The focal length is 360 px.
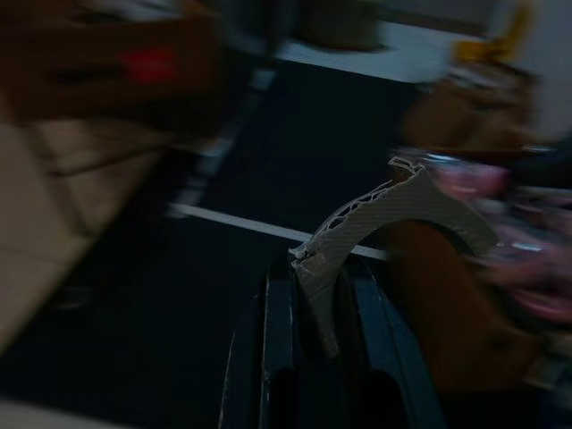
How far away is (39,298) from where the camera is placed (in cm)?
88.8

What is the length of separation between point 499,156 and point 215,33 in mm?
745

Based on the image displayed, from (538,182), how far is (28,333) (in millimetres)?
1195

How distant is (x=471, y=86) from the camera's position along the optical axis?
1189 millimetres

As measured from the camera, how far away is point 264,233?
1083 mm

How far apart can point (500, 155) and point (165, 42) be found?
830mm

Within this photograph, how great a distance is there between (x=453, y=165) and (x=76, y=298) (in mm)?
939

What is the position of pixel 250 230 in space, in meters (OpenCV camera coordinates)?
(-0.107, 0.061, 1.091)

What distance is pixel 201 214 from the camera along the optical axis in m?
1.122

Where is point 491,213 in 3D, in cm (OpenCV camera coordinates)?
(42.2, 0.7, 75.0)

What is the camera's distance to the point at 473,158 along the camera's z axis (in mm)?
896

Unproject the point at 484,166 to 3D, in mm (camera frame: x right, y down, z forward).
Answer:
(448, -97, 822)

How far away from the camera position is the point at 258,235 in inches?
42.46

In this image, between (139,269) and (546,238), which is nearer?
(546,238)

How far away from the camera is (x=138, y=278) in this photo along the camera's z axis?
0.942 metres

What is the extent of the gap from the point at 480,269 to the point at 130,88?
80.3 centimetres

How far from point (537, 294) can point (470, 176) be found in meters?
0.268

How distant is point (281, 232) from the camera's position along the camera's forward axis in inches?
42.89

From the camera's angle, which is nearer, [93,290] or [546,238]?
[546,238]

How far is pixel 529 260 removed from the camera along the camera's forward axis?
631mm
